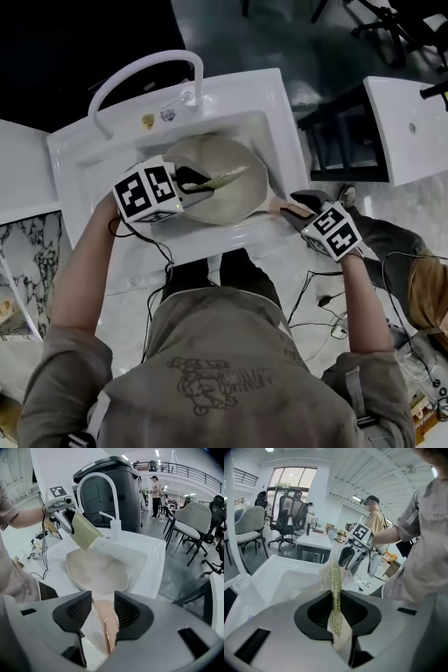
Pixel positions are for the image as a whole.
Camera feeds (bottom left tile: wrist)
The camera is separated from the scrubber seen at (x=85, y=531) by 15.1 cm.
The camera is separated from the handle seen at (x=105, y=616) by 11.4 cm.
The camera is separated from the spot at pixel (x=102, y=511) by 49.6 cm.
